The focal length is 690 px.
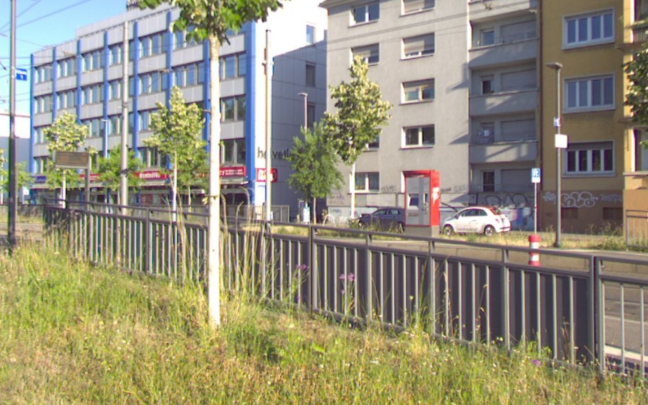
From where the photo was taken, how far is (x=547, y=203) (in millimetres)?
37423

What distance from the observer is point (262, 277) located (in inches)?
242

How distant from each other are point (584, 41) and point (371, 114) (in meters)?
18.7

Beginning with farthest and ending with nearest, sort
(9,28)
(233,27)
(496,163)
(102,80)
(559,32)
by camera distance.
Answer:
(102,80) → (496,163) → (559,32) → (9,28) → (233,27)

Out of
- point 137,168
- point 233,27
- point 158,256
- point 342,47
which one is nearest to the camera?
point 233,27

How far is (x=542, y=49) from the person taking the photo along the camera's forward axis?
37.6 meters

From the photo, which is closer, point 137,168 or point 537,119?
point 537,119

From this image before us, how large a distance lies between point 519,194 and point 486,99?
572cm

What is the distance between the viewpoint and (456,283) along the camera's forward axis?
5877 millimetres

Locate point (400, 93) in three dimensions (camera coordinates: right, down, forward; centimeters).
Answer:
(484, -673, 4366)

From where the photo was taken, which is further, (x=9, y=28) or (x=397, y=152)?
(x=397, y=152)

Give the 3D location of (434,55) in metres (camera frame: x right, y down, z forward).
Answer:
(6.77, -8.71, 41.98)

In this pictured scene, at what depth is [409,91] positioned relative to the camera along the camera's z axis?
43394 mm

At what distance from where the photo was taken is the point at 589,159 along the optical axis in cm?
3624

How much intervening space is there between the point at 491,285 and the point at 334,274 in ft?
5.54

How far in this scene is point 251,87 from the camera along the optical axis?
5245 cm

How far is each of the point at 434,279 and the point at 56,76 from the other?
7458 centimetres

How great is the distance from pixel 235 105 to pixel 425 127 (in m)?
17.8

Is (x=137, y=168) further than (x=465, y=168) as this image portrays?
Yes

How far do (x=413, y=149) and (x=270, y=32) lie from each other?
3620 cm

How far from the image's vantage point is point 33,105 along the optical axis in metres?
76.2

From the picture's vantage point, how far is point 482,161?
40073 mm

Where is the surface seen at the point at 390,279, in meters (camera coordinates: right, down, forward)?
(0.61, 0.68, 6.37)
